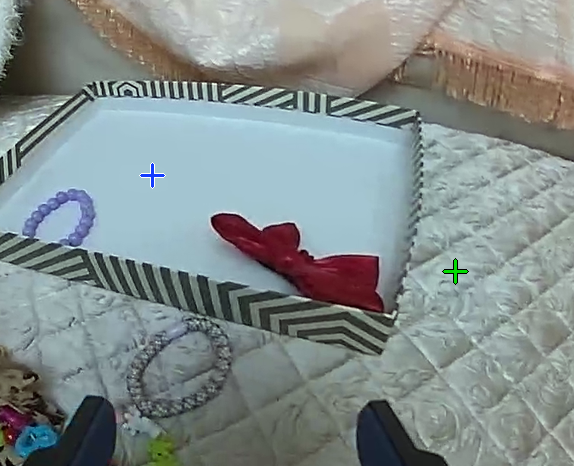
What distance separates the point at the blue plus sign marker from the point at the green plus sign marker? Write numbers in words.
Two hundred forty-four millimetres
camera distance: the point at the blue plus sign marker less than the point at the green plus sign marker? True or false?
False
